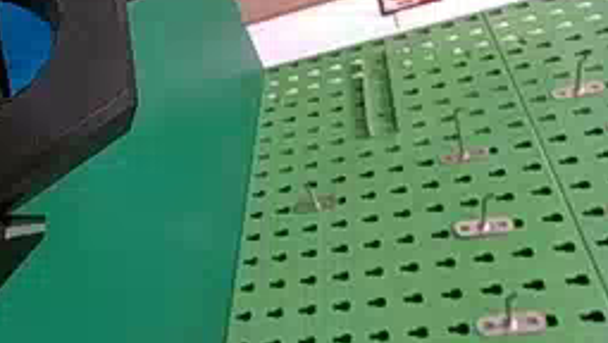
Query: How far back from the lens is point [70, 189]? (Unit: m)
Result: 0.483 meters from the camera.
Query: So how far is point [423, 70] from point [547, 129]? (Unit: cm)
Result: That's roughly 28.7 centimeters.
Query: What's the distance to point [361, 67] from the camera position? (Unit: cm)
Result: I'd say 112.8 centimeters.
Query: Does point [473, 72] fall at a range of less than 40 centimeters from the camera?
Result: no
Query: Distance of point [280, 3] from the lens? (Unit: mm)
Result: It's 1772 millimeters away.
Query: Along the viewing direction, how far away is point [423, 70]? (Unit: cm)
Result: Depth: 105.9 centimeters.
